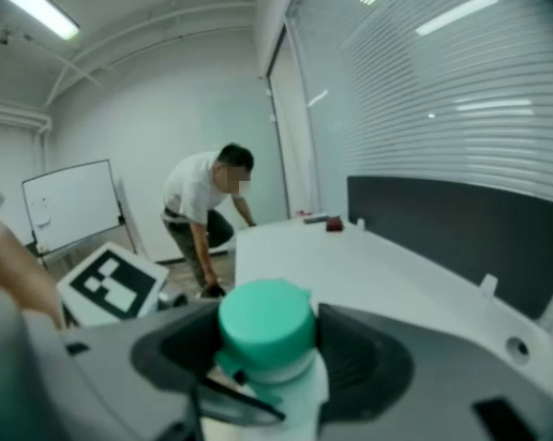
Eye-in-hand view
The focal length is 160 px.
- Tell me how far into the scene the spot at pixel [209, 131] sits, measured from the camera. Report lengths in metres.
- The spot at pixel [209, 131] sits about 1.760 m away.
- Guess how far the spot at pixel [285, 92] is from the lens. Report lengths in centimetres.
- Looks like 183.9 cm.
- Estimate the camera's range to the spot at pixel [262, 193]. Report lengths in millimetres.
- Maybe 2068 mm.
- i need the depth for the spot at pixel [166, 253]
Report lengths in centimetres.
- I'd say 221.4 cm.
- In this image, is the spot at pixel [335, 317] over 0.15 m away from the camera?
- no
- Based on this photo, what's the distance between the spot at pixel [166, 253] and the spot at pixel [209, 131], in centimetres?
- Around 194.2 cm.
